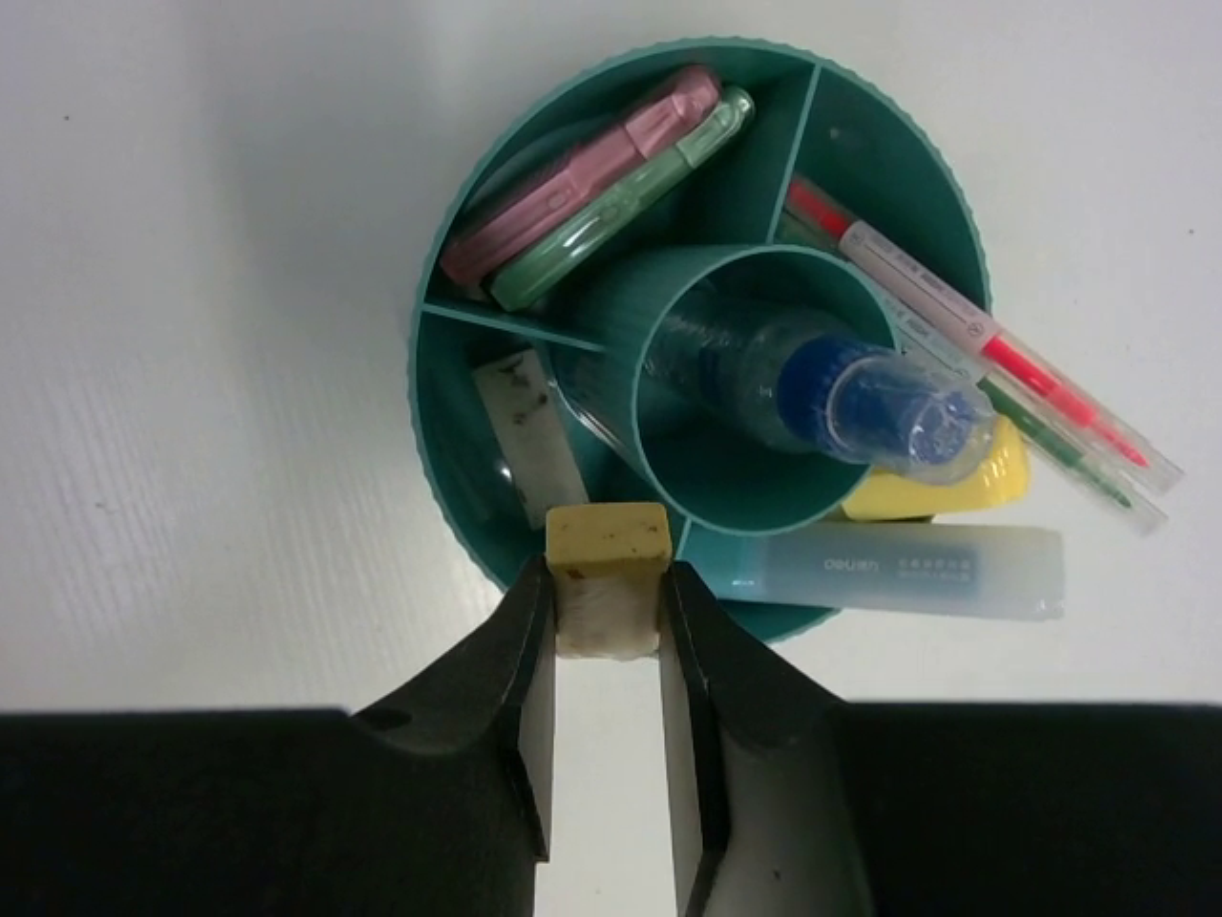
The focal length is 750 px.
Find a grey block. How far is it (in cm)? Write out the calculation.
Position in the image: (526, 436)
Endpoints: (502, 450), (565, 426)
Apparent span = √((565 - 502)² + (450 - 426)²) = 67 px
Actual span ≈ 2.0 cm
Distance from the camera = focal length × actual span / apparent span = 750 × 2.0 / 67 = 22.4 cm
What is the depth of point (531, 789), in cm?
9.5
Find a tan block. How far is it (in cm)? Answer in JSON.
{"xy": [608, 541], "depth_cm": 13.1}
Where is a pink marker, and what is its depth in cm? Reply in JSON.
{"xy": [575, 176], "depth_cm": 18.3}
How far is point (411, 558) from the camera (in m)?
0.268
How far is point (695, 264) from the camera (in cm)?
15.8
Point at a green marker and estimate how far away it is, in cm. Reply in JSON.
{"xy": [640, 191], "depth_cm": 18.9}
